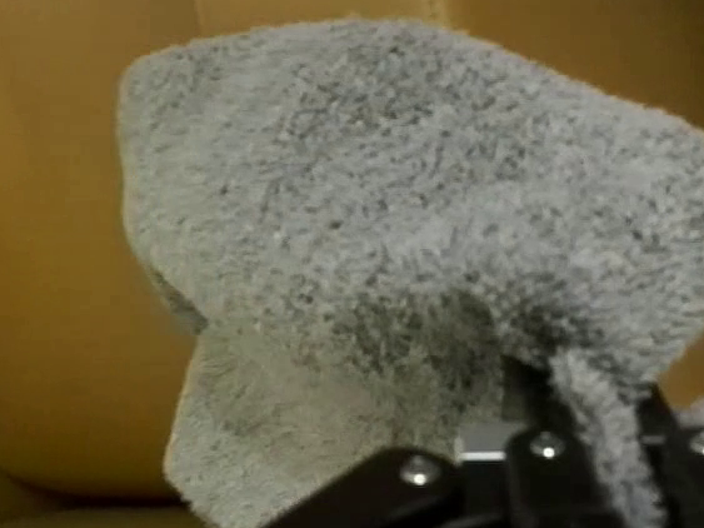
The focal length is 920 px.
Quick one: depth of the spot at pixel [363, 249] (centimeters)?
About 16.7 centimeters.

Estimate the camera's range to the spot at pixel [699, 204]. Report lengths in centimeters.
About 14.2 centimeters.

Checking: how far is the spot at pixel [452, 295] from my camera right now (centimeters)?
About 15.4 centimeters.

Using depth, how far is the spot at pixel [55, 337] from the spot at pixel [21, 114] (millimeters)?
About 181 millimeters.

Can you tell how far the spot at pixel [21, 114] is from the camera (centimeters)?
About 74.6 centimeters.

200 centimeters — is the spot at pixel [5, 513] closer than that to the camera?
Yes.

